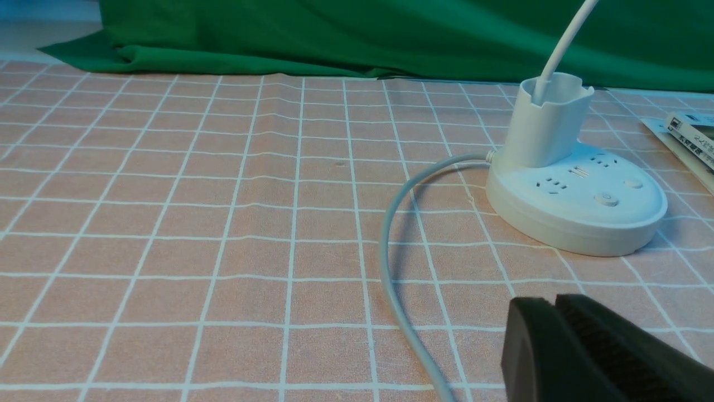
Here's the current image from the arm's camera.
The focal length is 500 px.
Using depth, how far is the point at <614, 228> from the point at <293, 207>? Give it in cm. 23.3
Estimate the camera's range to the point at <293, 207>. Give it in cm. 38.9
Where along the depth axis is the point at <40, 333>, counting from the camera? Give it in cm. 27.7
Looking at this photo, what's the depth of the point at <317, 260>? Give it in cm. 34.2
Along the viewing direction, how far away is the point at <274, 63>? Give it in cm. 60.3
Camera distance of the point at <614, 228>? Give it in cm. 35.3
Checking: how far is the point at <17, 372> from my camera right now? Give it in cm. 25.6
